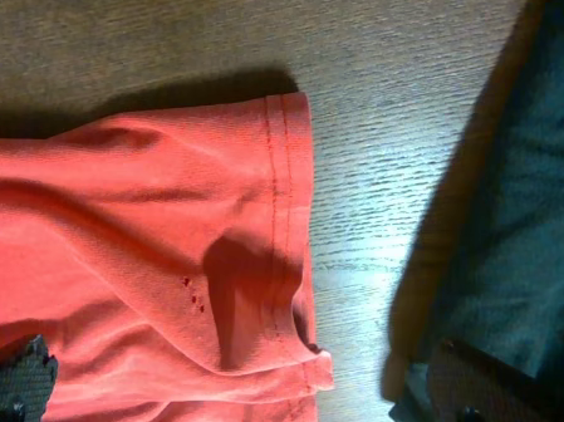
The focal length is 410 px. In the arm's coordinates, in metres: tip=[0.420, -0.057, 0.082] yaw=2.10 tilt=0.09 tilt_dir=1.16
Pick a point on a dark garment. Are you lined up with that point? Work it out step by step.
Dark garment: pixel (540, 297)
Going straight down, the gripper lands at: (230, 198)
Offset right in the image ≈ 0.126 m
Offset up in the image ≈ -0.036 m
Image right, in the arm's axes = (cos(yaw), sin(yaw)) = (cos(2.10), sin(2.10)) = (-0.505, 0.863)
Image up, in the arm's axes = (-sin(yaw), cos(yaw)) = (-0.863, -0.505)
Move = offset right × image right + offset up × image up = 0.126 × (-0.505, 0.863) + (-0.036) × (-0.863, -0.505) = (-0.033, 0.127) m
Goal = tip + move = (0.420, -0.057) + (-0.033, 0.127) = (0.387, 0.070) m
Distance to move = √((-0.033)² + 0.127²) = 0.131 m
Lined up (within 0.02 m)? 0.131 ≥ 0.02, so no
